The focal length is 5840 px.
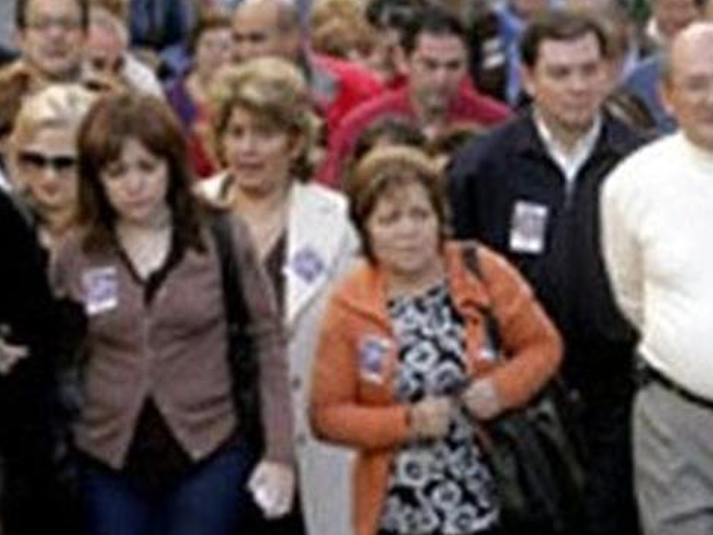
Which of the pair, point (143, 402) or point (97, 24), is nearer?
point (143, 402)

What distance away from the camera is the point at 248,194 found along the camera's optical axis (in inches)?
546

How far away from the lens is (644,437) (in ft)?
42.8

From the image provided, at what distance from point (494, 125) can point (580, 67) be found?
3.51ft

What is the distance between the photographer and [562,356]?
13.4m

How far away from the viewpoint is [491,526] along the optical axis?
13.1 meters

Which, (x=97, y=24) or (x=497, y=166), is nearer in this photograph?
(x=497, y=166)

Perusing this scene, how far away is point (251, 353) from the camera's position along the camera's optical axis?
13.0 metres

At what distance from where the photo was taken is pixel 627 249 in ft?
43.1

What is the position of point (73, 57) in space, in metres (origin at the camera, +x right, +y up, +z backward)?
(-0.76, 0.56, -15.67)

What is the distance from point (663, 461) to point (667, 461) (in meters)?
0.02

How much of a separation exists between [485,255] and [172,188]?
0.79 m

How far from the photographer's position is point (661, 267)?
13.0 metres

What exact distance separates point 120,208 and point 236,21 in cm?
422

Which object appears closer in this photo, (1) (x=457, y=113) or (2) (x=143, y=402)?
(2) (x=143, y=402)

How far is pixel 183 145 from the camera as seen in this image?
13.0 m

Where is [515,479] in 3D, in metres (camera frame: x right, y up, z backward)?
(0.36, -0.47, -13.06)

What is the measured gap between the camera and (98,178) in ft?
42.5

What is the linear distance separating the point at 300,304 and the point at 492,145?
0.59 m

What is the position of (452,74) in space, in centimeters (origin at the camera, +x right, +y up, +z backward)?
(25, 50, -1513)

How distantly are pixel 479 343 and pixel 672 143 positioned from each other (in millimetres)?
629
